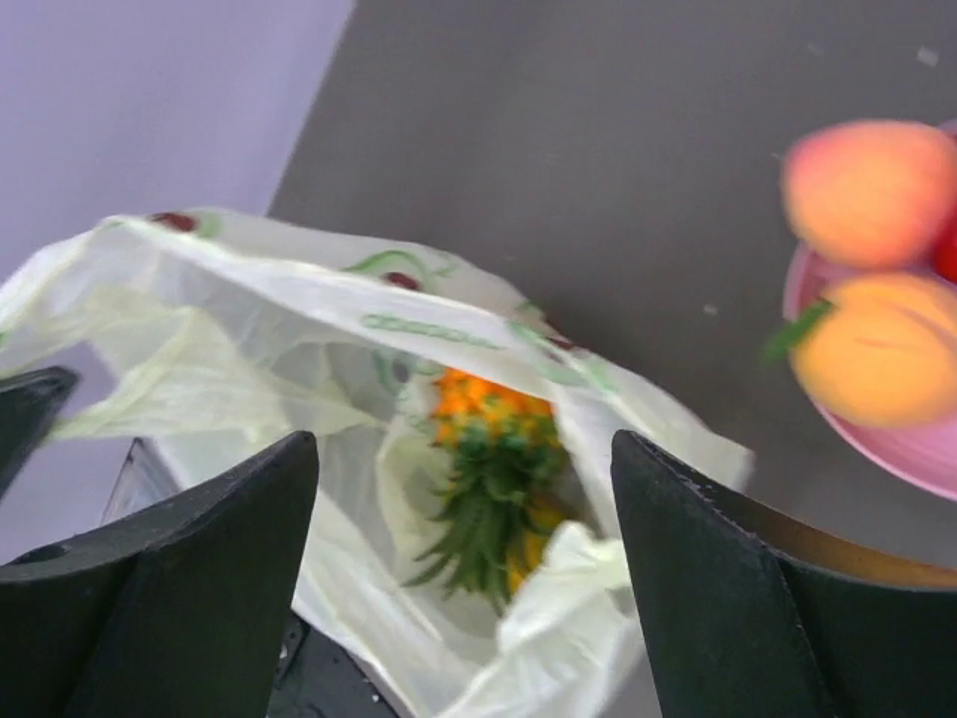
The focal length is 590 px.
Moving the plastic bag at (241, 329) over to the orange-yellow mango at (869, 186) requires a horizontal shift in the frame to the right.
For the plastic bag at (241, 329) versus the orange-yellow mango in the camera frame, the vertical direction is down.
